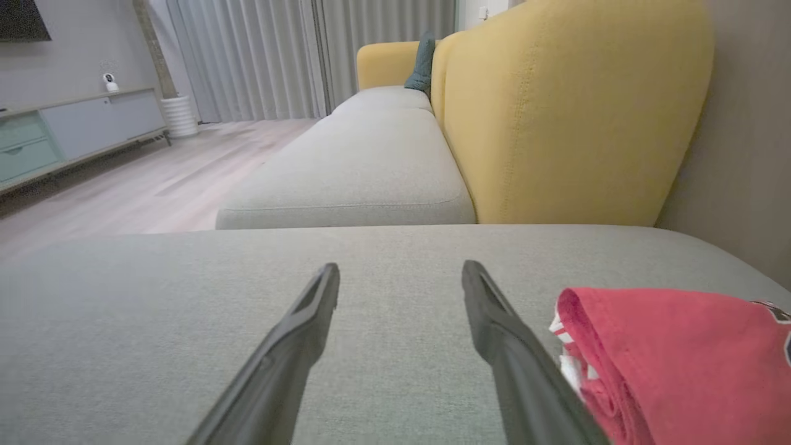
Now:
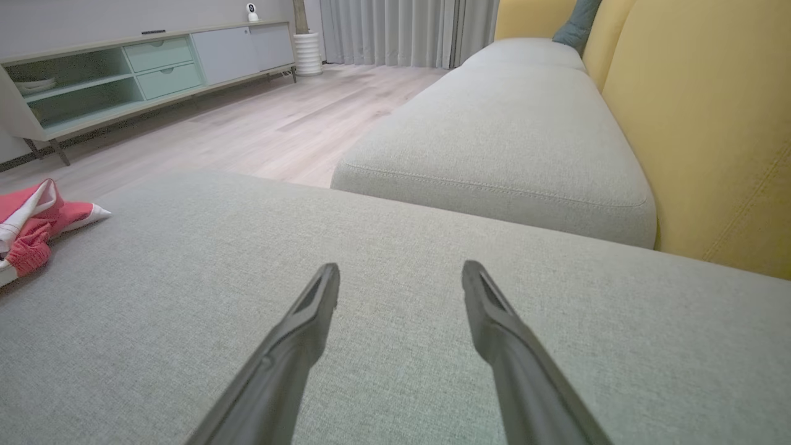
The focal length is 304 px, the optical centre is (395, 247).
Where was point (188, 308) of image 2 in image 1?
[87, 332]
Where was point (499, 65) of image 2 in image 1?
[360, 111]
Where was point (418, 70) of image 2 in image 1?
[298, 122]
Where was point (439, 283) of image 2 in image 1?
[295, 270]
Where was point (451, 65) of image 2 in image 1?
[328, 114]
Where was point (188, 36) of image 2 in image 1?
[37, 112]
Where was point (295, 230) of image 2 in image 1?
[178, 262]
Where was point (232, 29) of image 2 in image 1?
[89, 101]
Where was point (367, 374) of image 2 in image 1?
[240, 331]
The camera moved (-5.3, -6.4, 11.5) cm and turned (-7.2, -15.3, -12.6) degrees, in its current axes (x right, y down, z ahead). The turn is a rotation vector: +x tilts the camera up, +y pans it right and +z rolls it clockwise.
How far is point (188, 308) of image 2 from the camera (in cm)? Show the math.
In image 1: (87, 332)
Lens distortion: too large to triangulate
Estimated depth ≈ 23.9 cm
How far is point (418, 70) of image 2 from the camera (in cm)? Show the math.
In image 1: (298, 122)
Lens distortion: small
Corrected for the turn = (298, 122) rotated by (7.2, 15.3, 12.6) degrees = (413, 70)
Disparity in x = 413 − 418 = -5 px, too small to triangulate
Estimated depth ≈ 320.3 cm
